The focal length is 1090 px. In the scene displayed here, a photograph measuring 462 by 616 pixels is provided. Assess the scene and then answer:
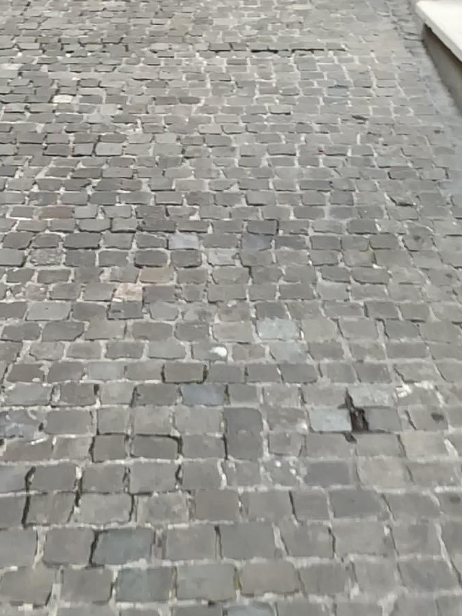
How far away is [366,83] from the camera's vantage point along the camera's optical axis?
4.47m

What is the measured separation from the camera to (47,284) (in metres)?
2.98

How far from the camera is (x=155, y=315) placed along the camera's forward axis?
2.86m

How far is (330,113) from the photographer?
416 cm

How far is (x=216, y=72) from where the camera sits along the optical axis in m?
4.55

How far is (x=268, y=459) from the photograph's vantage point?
2.32 m

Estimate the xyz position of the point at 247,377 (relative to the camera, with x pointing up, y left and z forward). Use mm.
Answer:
(-161, -40, 2611)

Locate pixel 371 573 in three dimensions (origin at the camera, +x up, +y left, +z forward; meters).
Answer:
(-0.47, -0.25, 2.02)

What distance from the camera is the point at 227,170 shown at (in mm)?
3682

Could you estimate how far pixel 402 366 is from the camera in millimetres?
2674

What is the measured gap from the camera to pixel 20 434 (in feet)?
7.79
